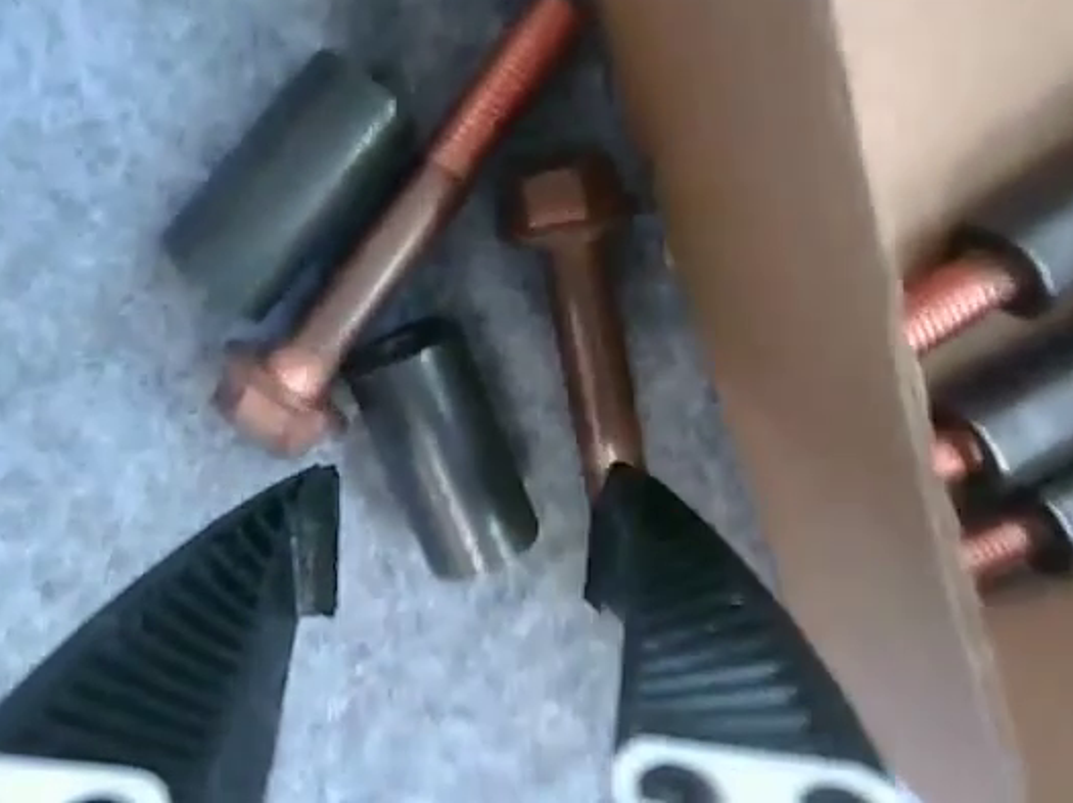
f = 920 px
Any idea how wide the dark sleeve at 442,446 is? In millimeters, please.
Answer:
Just about 18 millimeters.
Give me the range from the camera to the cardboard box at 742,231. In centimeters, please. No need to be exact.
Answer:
The camera is 10 centimeters from the cardboard box at 742,231.
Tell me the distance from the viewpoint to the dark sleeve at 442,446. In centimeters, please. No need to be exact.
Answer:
The dark sleeve at 442,446 sits about 13 centimeters away.
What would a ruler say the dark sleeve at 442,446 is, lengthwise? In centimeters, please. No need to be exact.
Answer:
It's about 4 centimeters long.
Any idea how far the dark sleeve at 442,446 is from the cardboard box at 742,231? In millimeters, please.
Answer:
That's roughly 49 millimeters.
